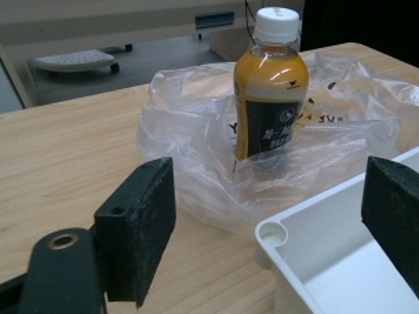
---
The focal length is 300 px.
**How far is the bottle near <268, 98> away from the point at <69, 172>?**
226 millimeters

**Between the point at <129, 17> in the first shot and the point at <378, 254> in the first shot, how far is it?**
1362 millimeters

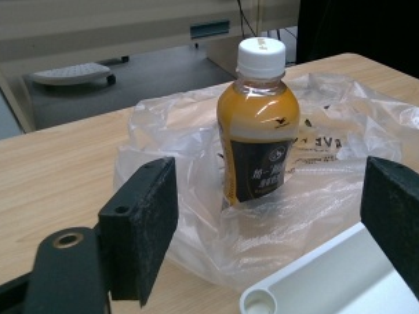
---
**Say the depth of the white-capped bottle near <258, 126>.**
190 millimeters

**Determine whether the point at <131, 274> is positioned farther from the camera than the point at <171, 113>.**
no

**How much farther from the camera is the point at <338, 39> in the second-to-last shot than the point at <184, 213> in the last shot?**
1255 millimeters

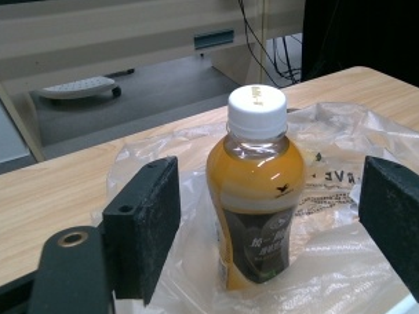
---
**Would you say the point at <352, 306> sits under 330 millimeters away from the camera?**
yes

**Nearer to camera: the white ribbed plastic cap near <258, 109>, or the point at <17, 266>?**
the white ribbed plastic cap near <258, 109>

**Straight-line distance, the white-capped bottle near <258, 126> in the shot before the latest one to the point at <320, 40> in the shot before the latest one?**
1401 millimeters

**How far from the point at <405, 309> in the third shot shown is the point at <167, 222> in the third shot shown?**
139 millimeters

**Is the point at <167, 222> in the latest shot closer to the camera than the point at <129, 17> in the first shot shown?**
yes

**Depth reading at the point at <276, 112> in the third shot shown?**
141 millimeters

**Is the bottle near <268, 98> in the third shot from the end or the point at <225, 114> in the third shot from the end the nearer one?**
the bottle near <268, 98> in the third shot from the end

